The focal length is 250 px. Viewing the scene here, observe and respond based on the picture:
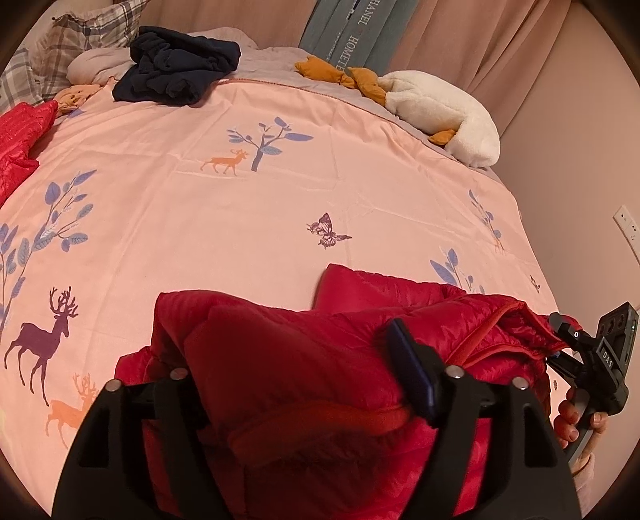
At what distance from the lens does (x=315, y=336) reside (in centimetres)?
10.5

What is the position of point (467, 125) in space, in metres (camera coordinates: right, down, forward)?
(0.452, -0.408, 0.559)

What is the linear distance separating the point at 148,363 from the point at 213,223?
0.18 metres

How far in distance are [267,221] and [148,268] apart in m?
0.14

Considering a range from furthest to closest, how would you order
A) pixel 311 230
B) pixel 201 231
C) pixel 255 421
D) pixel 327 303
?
pixel 311 230 > pixel 201 231 > pixel 327 303 > pixel 255 421

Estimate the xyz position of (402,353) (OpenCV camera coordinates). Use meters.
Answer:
(0.035, 0.039, 0.093)

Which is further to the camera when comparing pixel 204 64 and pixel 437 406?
pixel 204 64

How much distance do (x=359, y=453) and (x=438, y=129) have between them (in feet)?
2.73

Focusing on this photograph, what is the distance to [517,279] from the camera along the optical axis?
0.43m

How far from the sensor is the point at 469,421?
4.9 cm

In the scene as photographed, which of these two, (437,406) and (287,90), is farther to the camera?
(287,90)

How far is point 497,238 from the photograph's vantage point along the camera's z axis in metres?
0.52

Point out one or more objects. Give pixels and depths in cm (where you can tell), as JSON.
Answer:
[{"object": "pink deer-print bedspread", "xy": [279, 192], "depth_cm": 32.4}, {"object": "white plush duck", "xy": [440, 107], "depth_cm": 57.9}, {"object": "navy garment", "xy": [175, 64]}]

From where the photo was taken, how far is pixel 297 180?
1.165 ft

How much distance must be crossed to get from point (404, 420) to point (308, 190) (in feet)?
1.05

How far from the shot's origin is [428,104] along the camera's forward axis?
588 mm

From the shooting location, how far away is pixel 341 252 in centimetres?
29.5

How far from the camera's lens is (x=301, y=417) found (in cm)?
6.7
